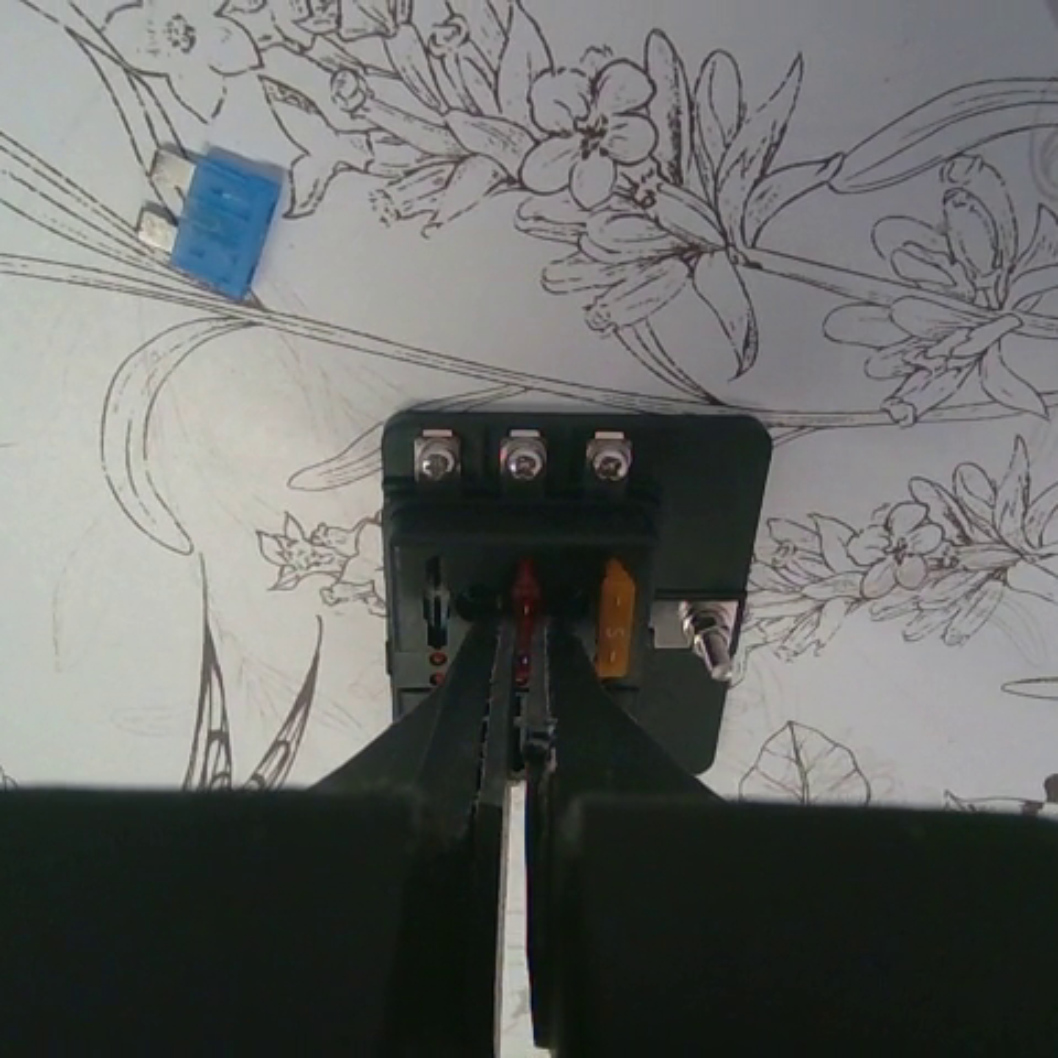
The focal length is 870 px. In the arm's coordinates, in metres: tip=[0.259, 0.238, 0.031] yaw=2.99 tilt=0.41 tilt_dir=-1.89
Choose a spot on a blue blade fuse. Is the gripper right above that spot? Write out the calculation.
Blue blade fuse: pixel (212, 241)
Spot straight below the gripper: (496, 606)
Offset right in the image ≈ -0.043 m
Offset up in the image ≈ 0.063 m
Image right, in the arm's axes = (cos(yaw), sin(yaw)) = (cos(2.99), sin(2.99)) = (-0.989, 0.151)
Image up, in the arm's axes = (-sin(yaw), cos(yaw)) = (-0.151, -0.989)
Move = offset right × image right + offset up × image up = -0.043 × (-0.989, 0.151) + 0.063 × (-0.151, -0.989) = (0.033, -0.069) m
Goal = tip + move = (0.259, 0.238) + (0.033, -0.069) = (0.292, 0.169) m
Distance to move = √(0.033² + (-0.069)²) = 0.076 m
Lined up (within 0.02 m)? 0.076 ≥ 0.02, so no
